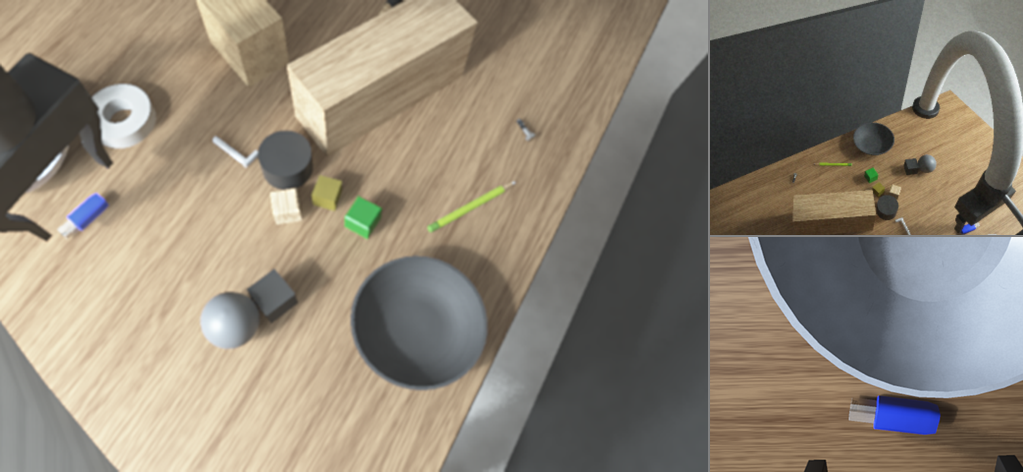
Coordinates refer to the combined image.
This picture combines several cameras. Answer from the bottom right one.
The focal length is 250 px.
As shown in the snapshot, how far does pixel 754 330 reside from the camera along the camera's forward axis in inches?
5.64

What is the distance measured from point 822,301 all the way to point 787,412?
0.089m

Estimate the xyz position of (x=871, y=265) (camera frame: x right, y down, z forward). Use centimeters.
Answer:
(0.2, -4.3, 11.9)

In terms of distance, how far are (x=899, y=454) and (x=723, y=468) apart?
122 mm

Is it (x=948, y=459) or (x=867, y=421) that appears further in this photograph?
(x=948, y=459)

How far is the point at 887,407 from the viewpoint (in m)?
0.144

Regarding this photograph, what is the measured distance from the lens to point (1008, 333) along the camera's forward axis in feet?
0.355

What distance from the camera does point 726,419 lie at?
170 millimetres

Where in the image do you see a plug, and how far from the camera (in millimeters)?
[896,414], 143 millimeters

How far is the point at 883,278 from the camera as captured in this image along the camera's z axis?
122 millimetres

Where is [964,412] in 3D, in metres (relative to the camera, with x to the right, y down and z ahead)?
(0.062, 0.037, 0.157)

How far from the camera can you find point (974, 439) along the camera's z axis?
0.165 metres

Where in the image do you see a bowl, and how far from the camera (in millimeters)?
(931, 279), 121 millimeters

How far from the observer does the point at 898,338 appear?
11.7cm

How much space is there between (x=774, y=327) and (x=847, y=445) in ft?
0.294

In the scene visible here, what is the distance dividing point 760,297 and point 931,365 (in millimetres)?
93

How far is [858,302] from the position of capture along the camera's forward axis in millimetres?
116
